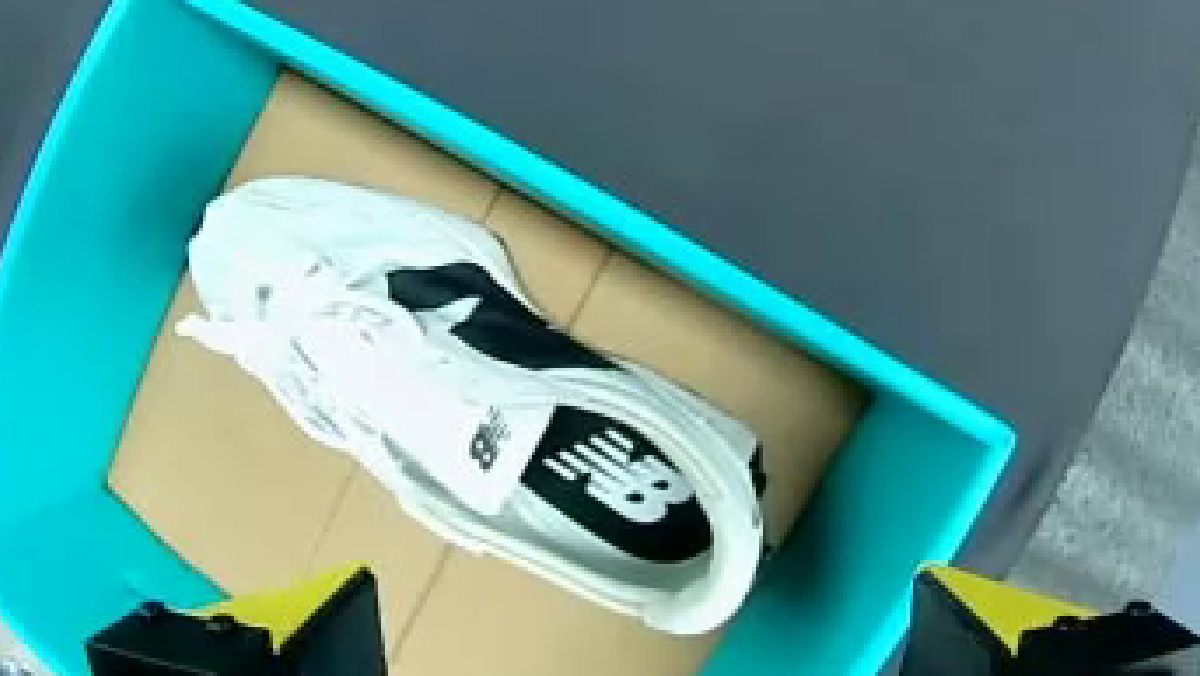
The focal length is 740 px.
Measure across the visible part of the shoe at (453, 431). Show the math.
True span ≈ 9.0 cm
Opposite edges: (400, 502), (540, 318)
Span in pixels = √((540 - 400)² + (502 - 318)²) = 231 px
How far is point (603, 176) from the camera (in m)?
0.361
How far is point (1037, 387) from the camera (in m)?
0.358
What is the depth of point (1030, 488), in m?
0.358
